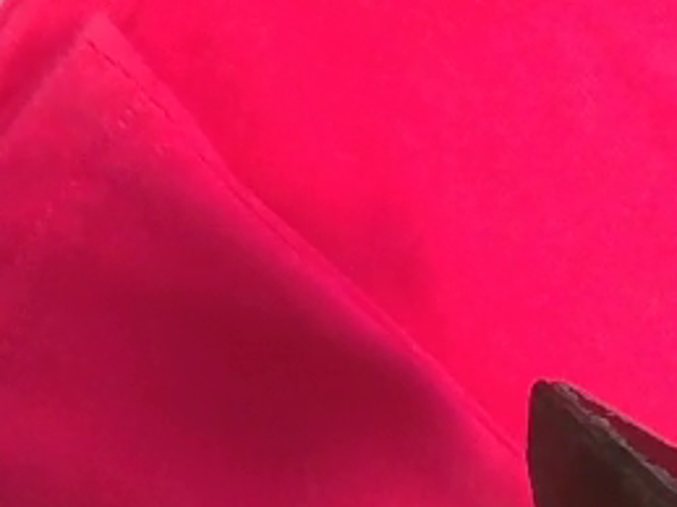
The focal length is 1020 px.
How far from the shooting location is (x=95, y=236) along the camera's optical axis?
165mm

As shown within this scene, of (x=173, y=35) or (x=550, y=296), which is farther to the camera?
(x=550, y=296)

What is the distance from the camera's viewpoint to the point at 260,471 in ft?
0.59

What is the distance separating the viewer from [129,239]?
167mm

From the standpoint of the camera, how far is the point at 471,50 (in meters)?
0.19

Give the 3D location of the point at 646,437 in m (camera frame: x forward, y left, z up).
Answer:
(0.120, -0.036, -0.021)

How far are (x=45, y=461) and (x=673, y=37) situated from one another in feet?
0.46

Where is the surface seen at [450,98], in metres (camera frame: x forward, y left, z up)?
(0.187, -0.020, 0.028)

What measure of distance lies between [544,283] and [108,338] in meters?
0.08

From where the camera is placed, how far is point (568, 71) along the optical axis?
193 millimetres

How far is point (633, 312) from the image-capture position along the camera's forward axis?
20.0cm

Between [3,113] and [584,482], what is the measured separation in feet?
0.35

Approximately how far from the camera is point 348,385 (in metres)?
0.18

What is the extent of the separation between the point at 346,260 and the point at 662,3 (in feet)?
0.26

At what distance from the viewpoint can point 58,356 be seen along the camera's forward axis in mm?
168

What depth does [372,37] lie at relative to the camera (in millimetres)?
181

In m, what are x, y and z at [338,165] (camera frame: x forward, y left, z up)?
(0.181, 0.000, 0.016)

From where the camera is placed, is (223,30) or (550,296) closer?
(223,30)

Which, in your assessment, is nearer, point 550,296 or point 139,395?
point 139,395

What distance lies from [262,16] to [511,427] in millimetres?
88

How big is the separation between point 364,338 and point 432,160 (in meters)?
0.04
